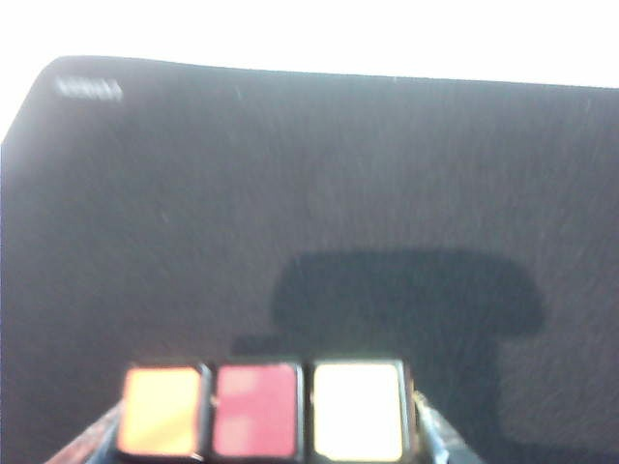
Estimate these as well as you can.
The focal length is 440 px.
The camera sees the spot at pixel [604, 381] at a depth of 4.9 in.
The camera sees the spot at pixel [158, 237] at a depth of 6.9 in.
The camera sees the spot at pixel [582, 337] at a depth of 5.1 in.
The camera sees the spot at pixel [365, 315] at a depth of 5.8 in.
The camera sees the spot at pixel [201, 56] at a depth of 8.2 in.
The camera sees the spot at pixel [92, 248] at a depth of 7.1 in.
